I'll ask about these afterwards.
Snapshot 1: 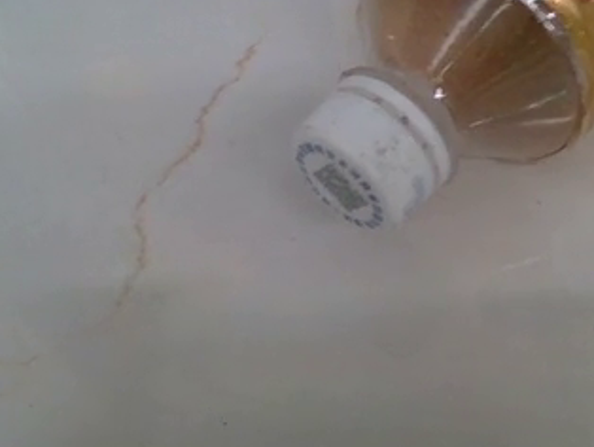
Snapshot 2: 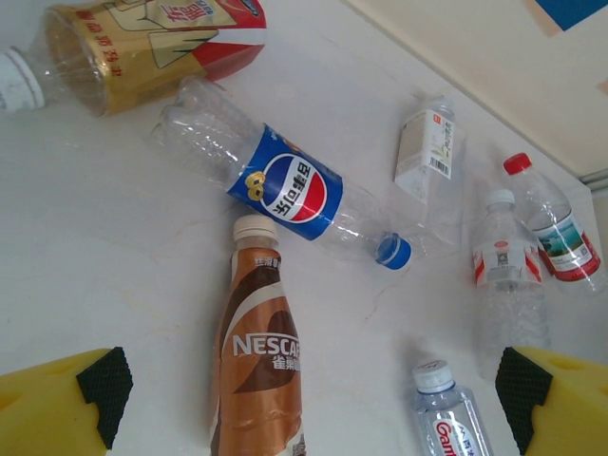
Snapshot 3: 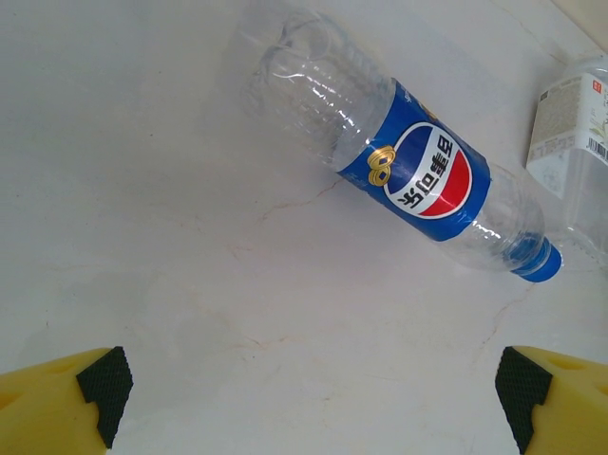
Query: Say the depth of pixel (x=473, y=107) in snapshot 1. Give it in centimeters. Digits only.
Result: 15.9
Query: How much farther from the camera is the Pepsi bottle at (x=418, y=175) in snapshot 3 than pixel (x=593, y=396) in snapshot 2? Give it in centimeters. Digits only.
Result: 12.5
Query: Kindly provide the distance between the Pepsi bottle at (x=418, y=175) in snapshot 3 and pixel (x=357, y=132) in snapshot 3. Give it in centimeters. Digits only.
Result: 3.9
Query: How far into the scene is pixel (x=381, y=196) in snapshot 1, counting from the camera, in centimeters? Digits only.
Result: 14.6
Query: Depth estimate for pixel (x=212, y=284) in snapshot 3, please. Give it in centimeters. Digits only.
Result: 18.3
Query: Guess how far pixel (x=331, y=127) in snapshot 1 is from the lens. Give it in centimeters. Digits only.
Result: 14.6
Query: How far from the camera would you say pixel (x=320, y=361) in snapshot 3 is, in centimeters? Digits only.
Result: 20.3
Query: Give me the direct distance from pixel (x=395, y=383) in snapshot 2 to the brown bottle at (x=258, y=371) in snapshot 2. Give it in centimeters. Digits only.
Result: 17.7
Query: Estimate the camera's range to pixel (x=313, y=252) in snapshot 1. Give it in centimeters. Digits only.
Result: 18.5
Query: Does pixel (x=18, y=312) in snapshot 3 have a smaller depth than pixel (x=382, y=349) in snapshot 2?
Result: yes
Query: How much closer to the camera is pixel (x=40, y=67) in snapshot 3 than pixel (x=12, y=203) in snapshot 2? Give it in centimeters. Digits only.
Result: 5.3
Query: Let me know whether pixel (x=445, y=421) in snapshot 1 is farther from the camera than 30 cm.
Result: no
